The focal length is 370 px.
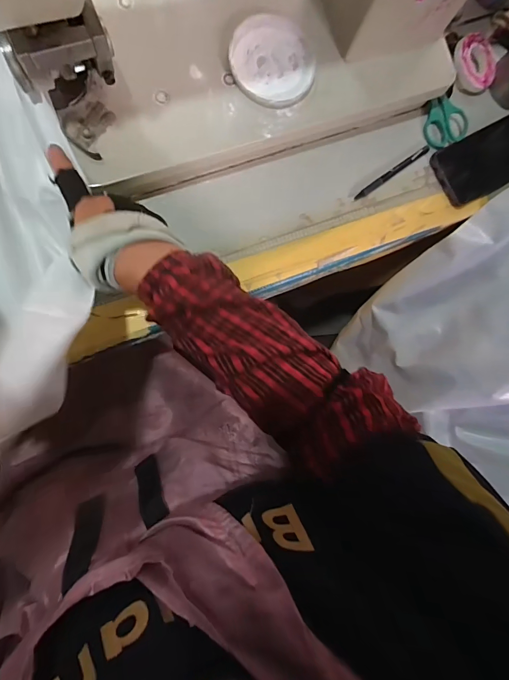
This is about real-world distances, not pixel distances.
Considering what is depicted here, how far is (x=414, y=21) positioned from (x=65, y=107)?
1.203ft

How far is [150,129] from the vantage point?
1.238 ft

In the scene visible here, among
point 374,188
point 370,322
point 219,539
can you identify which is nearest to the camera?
point 219,539

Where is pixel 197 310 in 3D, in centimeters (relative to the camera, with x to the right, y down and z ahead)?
(-4.5, -2.3, 28.8)

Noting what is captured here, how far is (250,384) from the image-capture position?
29.9 centimetres

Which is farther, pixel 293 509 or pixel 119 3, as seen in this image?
pixel 119 3

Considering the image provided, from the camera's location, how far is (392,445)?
259 millimetres

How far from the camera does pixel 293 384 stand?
11.55 inches

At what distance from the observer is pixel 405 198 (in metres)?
0.478

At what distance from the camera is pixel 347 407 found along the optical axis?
0.927ft

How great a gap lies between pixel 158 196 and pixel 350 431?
1.102 ft

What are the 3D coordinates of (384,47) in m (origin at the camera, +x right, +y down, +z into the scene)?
(0.143, -0.320, 0.404)

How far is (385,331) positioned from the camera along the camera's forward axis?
25.47 inches

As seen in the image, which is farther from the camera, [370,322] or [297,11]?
[370,322]

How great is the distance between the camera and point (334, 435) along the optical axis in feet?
0.907

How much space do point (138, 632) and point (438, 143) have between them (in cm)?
59.4

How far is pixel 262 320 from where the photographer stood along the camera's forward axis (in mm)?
299

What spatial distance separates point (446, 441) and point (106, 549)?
0.577 meters

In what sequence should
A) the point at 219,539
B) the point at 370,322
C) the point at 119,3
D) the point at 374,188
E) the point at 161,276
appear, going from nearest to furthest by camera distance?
the point at 219,539 → the point at 161,276 → the point at 119,3 → the point at 374,188 → the point at 370,322

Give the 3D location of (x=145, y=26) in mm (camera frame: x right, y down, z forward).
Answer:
(-112, -321, 377)

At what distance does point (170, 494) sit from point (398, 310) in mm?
458

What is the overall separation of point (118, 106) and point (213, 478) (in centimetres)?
39.1

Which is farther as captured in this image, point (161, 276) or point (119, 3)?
point (119, 3)
